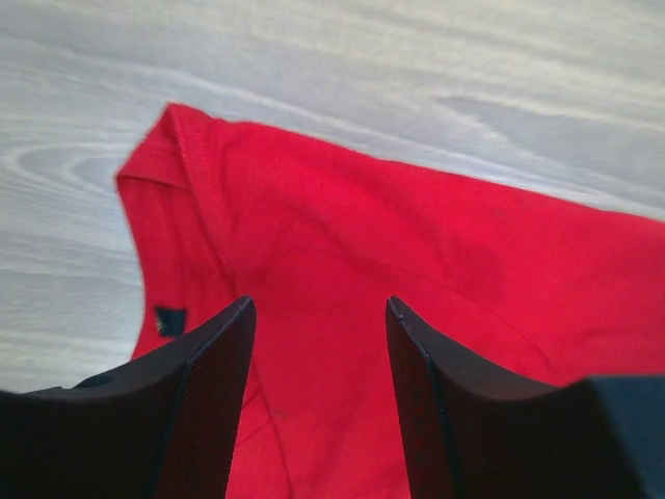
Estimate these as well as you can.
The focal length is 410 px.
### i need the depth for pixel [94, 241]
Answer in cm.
21.7 cm

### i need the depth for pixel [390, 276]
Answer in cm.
23.7 cm

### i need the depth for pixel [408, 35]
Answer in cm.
23.4 cm

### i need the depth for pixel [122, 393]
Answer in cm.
6.4 cm

